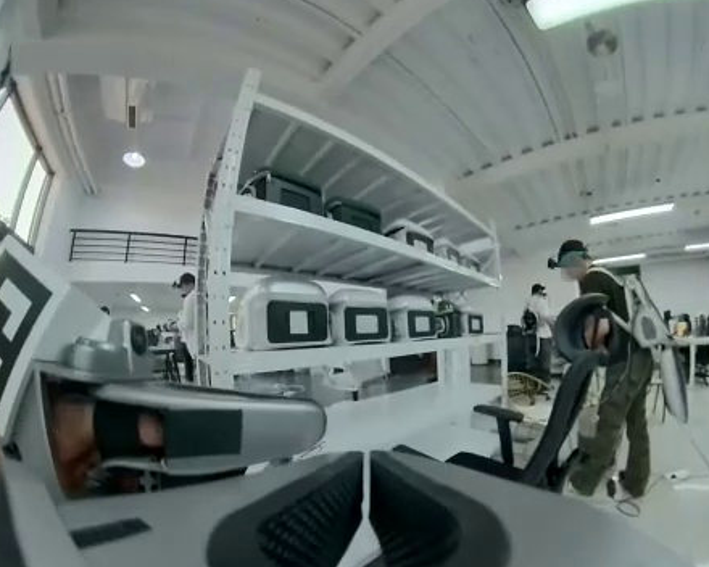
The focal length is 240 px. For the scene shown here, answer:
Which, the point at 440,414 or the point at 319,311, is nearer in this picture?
the point at 319,311

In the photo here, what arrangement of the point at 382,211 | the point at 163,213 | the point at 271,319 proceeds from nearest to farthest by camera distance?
the point at 271,319, the point at 382,211, the point at 163,213

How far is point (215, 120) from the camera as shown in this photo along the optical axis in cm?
357.9

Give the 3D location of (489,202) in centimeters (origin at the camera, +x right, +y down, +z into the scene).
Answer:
(189.8, -122.6, 320.4)

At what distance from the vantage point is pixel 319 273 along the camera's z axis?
4.571 ft

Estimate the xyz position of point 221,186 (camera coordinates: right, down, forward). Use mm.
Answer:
(-352, -268, 606)

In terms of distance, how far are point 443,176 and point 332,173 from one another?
7.013ft

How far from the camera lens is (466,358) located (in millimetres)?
2120

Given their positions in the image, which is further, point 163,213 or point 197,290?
point 163,213

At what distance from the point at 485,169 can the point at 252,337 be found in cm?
293.5

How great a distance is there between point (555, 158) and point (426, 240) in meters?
1.99

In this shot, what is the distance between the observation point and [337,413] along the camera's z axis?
3.970 ft

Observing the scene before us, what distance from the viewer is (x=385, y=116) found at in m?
1.96

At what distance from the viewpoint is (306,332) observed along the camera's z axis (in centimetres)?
84.2

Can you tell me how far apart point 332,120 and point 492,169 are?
5.950 feet

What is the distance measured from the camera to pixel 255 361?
573 millimetres

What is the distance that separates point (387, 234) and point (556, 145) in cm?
225.4

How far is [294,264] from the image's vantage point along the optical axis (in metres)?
1.23

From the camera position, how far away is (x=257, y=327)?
754mm

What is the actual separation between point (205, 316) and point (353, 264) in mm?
746

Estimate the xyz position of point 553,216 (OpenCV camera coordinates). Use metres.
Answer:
(3.230, -1.233, 3.320)

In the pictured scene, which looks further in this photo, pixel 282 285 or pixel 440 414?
pixel 440 414

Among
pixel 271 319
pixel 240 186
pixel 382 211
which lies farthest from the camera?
pixel 382 211
